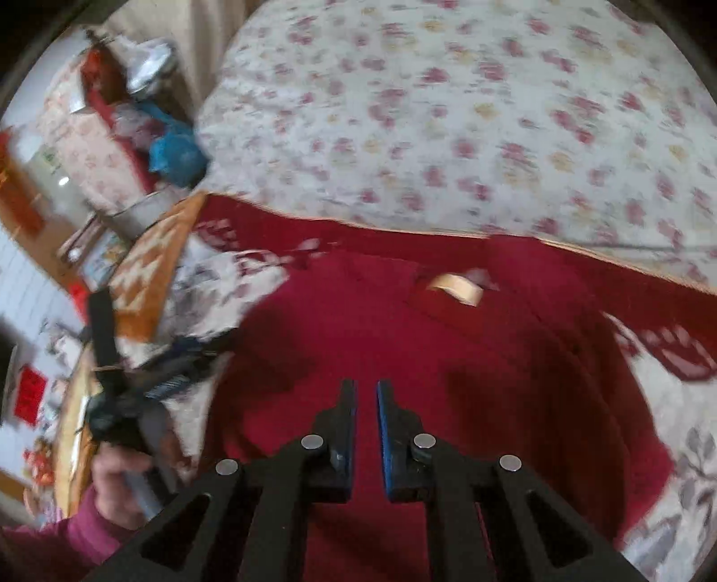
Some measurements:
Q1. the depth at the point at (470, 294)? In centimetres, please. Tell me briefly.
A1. Maybe 24.5cm.

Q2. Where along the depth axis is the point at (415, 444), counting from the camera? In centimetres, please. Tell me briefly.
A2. About 7.4cm.

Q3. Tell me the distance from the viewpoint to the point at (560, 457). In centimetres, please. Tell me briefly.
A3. I'd estimate 13.3cm.

